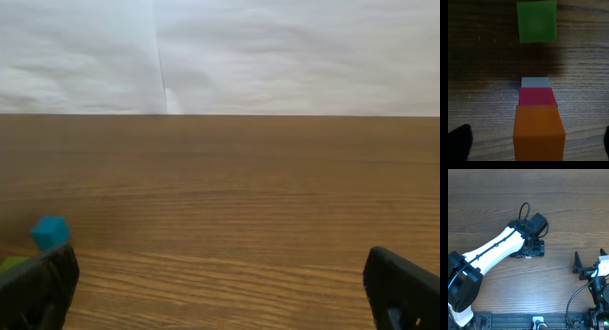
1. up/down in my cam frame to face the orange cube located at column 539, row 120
up
